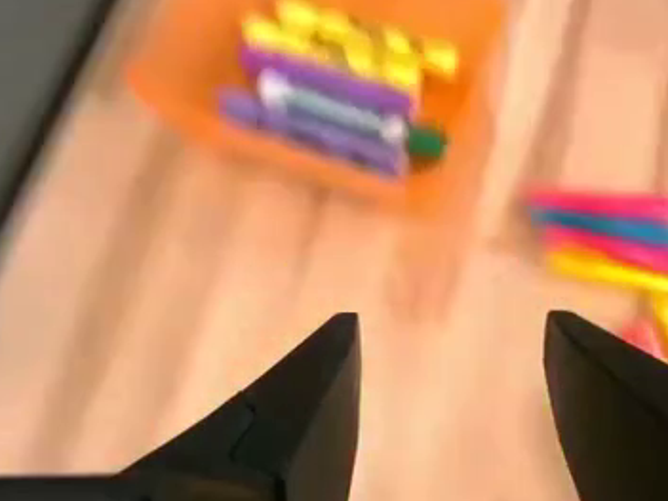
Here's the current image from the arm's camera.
[request] Exchanging the yellow marker at [581, 263] with the purple marker at [368, 94], does the purple marker at [368, 94] travel toward the image's left or right side?
[reply] right
[request] With the camera's leftward direction counted as positive, is the sideways correction the gripper needs to line up with the yellow marker at [581, 263] negative or positive?
[reply] negative
